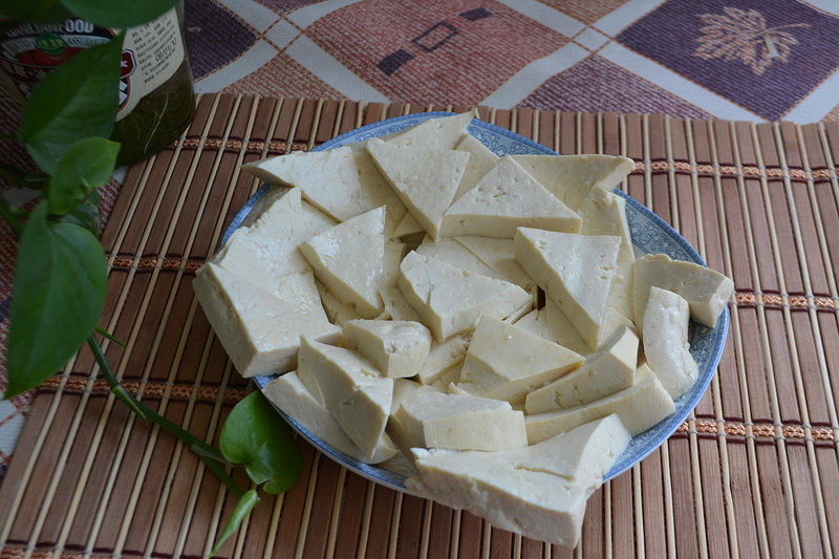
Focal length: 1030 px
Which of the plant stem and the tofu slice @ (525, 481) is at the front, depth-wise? the tofu slice
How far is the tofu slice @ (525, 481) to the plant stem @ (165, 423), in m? 0.170 meters
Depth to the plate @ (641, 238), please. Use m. 0.513 meters
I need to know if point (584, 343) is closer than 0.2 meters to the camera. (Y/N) N
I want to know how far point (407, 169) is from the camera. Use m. 0.505 meters
